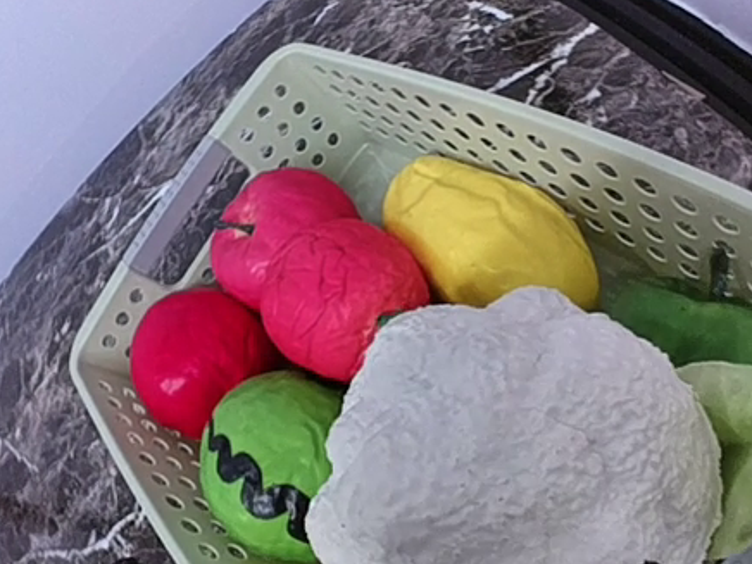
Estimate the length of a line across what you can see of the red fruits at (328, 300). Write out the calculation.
True size ≈ 6.2 cm
Edge pixels: (280, 349), (392, 237)
Size in the image = √((392 − 280)² + (349 − 237)²) = 158 px
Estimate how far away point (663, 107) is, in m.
0.26
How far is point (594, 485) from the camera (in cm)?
11.8
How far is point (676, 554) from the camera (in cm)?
11.4
